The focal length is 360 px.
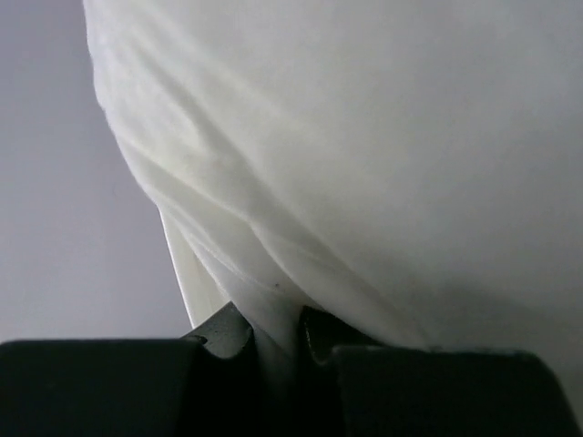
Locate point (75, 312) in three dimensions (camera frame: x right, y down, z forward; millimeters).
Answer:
(-335, 141, 547)

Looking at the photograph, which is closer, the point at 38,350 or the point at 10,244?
the point at 38,350

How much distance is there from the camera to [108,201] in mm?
540

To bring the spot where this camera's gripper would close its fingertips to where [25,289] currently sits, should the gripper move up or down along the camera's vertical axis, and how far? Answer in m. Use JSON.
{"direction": "down", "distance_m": 0.080}

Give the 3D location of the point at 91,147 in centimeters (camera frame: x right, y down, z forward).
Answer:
(-29.6, -10.9, 52.4)

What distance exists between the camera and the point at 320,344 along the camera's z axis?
0.07 m

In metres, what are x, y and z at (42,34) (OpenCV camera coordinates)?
(-0.336, -0.253, 0.476)

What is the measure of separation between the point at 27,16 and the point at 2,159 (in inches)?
7.64

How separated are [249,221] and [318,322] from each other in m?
0.04

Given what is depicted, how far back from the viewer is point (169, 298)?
59.2 centimetres

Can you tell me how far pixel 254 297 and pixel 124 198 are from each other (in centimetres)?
51.6

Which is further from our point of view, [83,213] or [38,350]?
[83,213]

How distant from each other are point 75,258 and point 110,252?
0.164 ft

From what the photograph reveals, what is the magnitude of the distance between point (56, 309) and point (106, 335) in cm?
8.3

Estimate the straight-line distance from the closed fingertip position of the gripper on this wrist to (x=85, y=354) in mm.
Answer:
117

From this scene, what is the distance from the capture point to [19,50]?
47.7 cm

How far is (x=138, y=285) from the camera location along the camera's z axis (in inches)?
22.47

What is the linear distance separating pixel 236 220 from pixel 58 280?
1.776 feet

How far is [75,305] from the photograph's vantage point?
54.5 cm

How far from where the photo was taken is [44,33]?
47.6cm

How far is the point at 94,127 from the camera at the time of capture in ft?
1.70

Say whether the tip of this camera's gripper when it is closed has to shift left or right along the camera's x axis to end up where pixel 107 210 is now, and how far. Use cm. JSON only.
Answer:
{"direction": "left", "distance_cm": 27.6}

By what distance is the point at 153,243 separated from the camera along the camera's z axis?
1.881ft

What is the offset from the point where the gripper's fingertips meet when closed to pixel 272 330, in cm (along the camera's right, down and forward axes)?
(-0.1, 0.6, -6.3)

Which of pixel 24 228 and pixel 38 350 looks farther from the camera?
pixel 24 228
